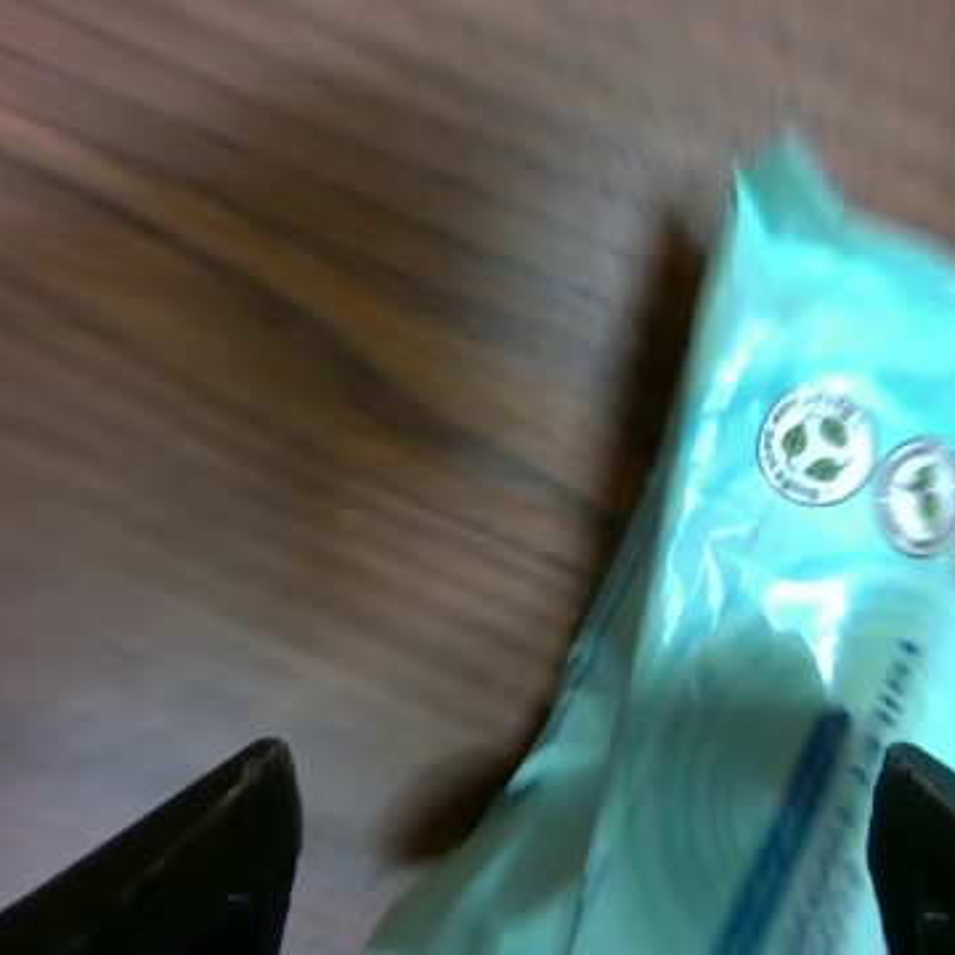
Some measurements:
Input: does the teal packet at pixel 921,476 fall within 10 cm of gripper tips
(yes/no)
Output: yes
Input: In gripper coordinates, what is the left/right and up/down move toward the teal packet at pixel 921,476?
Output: 4.2 cm right, then 2.6 cm up
